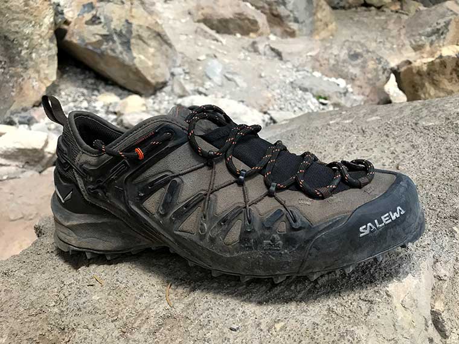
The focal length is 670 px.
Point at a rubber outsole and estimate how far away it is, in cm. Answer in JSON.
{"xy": [244, 277], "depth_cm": 50.4}
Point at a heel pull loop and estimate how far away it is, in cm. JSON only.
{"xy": [54, 110], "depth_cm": 55.0}
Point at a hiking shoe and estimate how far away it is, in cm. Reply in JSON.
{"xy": [220, 196], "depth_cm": 50.5}
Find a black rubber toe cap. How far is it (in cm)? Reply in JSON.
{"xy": [369, 229], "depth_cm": 47.1}
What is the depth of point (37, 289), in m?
0.545
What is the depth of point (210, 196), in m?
0.506
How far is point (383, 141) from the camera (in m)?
0.756
